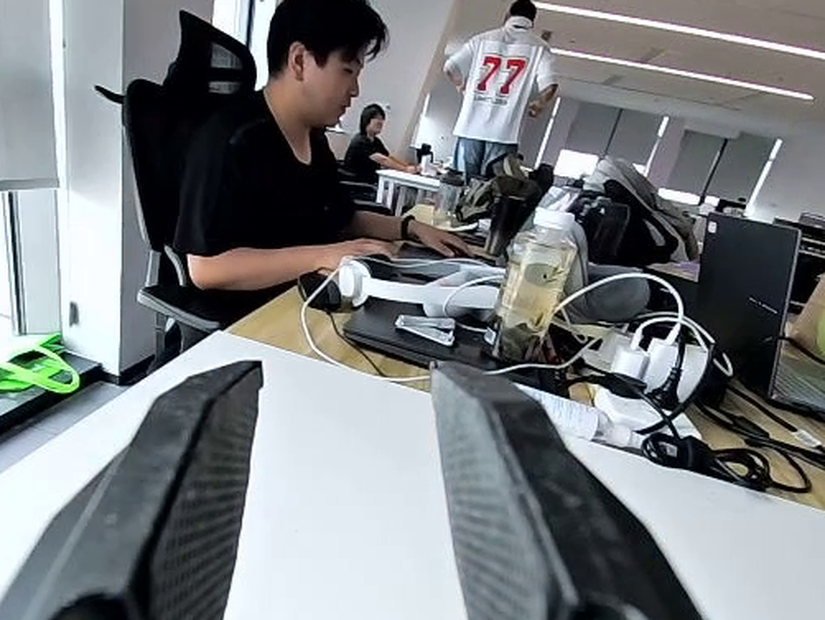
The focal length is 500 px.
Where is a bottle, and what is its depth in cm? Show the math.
Location: (542, 253)
Opposite edges: (507, 360), (557, 211)
Apparent size = sqrt((557 - 507)^2 + (360 - 211)^2) = 157 px
True size ≈ 17.8 cm
Distance = focal length * true size / apparent size = 500 * 17.8 / 157 = 56.7 cm
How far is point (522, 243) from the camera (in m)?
0.578
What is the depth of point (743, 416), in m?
0.684
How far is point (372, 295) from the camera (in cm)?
76.6
